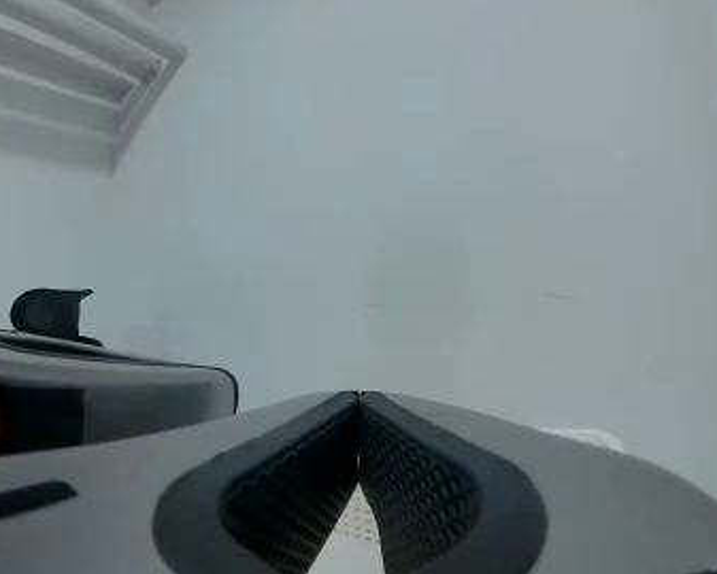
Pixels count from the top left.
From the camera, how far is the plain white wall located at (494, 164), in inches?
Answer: Roughly 28 in from the viewpoint.
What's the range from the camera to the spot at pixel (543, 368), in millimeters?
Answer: Roughly 721 mm.
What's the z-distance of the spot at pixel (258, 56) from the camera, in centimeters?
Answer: About 92 cm.
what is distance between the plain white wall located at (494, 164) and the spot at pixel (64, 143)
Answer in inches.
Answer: Estimated: 68 in.
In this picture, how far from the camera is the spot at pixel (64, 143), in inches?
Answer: It's 41 in away.
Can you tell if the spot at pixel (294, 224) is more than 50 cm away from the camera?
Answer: Yes
